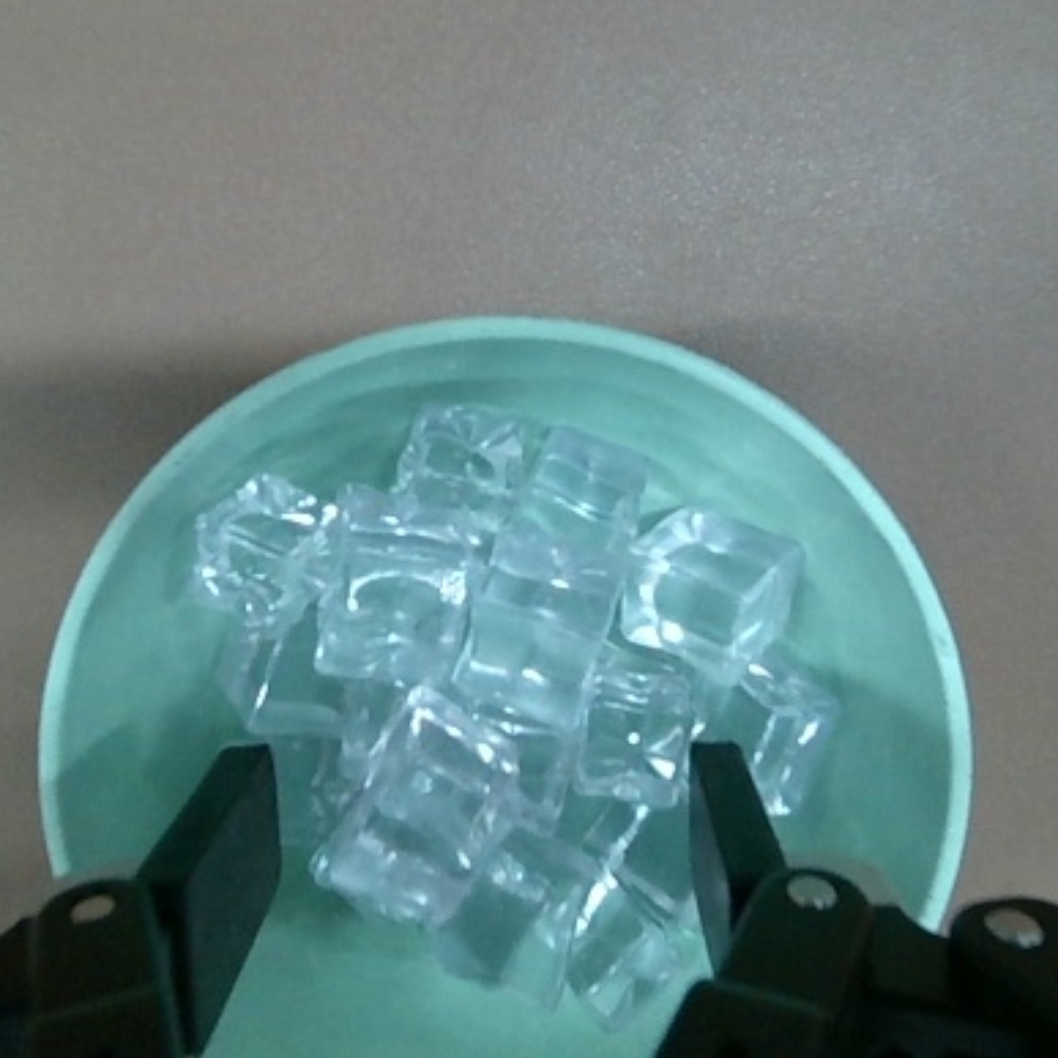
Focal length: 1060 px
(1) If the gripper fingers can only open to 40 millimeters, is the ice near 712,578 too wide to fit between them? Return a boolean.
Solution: False
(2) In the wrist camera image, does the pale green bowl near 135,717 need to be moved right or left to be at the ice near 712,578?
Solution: right
